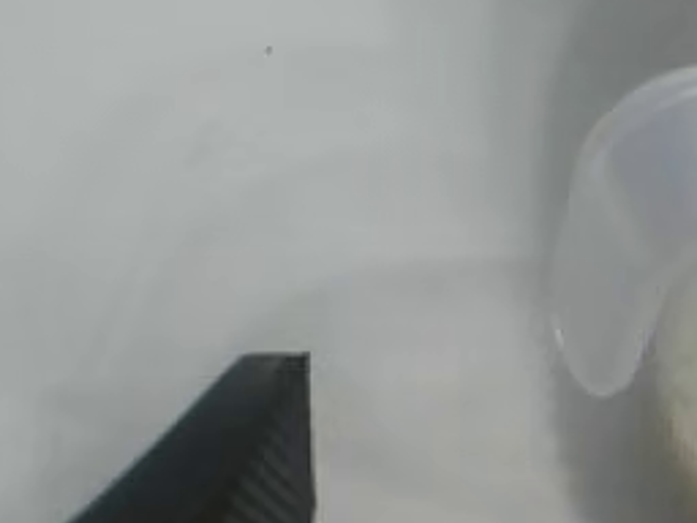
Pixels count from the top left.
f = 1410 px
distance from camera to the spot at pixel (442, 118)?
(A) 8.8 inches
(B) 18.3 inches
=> (A)
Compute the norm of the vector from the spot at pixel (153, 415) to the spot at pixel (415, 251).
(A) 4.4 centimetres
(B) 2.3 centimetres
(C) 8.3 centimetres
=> (A)
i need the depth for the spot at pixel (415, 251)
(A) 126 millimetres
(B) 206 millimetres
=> (B)
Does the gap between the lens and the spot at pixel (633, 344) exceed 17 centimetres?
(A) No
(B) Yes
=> (A)
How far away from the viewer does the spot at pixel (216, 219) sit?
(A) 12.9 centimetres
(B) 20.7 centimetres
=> (B)
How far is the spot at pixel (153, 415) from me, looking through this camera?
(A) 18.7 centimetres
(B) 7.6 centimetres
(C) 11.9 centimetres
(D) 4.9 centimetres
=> (A)
